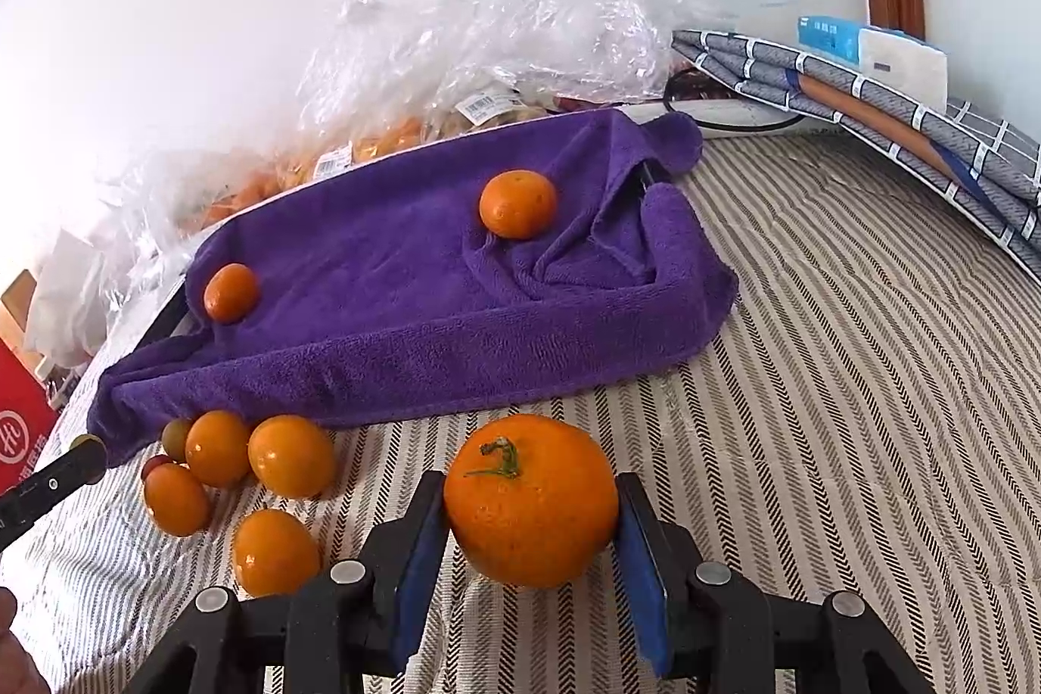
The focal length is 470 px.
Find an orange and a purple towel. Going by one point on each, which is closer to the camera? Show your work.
Orange: pixel (531, 497), depth ≈ 9.6 cm
Purple towel: pixel (393, 309), depth ≈ 22.3 cm
Comparison: 9.6 < 22.3
Closer to the camera: orange
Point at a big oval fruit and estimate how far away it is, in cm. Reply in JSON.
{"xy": [292, 456], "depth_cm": 14.8}
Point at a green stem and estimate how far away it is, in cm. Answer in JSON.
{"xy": [502, 446], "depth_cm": 10.3}
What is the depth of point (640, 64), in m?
0.270
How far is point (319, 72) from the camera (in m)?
0.383
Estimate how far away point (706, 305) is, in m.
0.153
